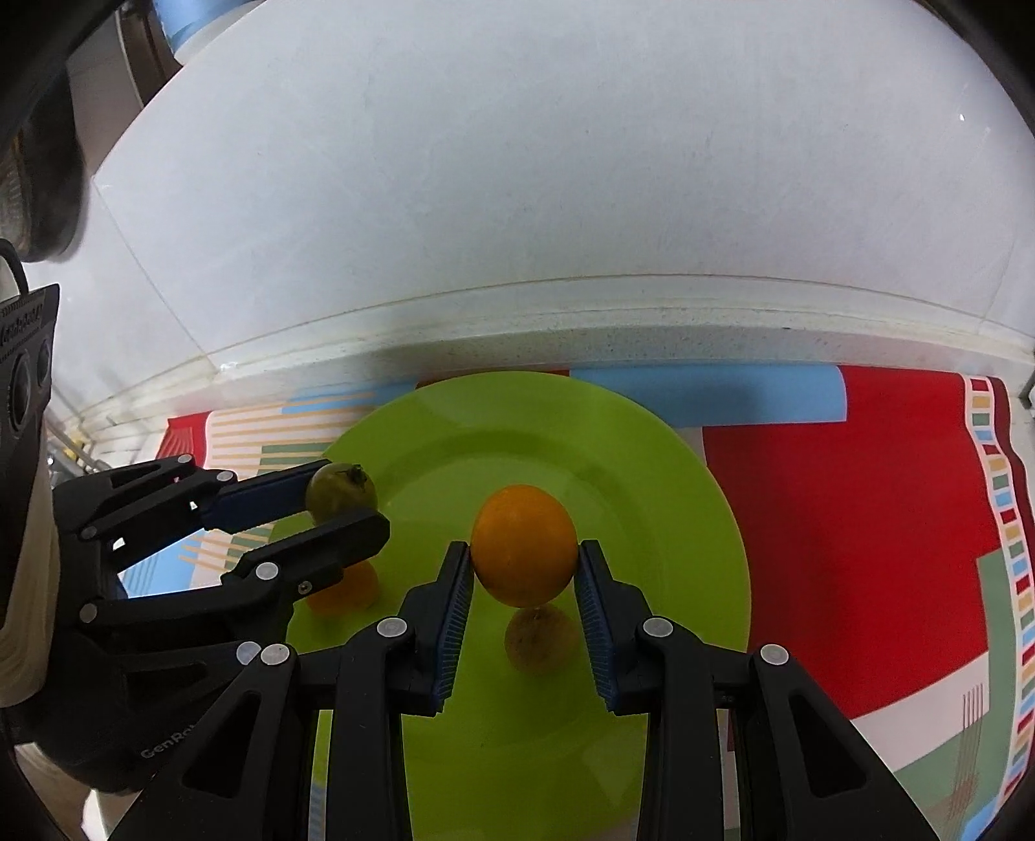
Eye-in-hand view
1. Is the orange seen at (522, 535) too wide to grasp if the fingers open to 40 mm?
No
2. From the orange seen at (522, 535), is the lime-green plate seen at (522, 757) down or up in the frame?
down
